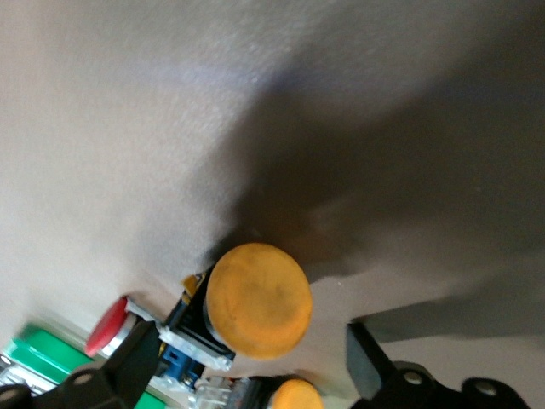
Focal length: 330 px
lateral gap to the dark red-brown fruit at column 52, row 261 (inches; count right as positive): Not in frame.
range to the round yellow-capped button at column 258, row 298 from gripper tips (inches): 2.5
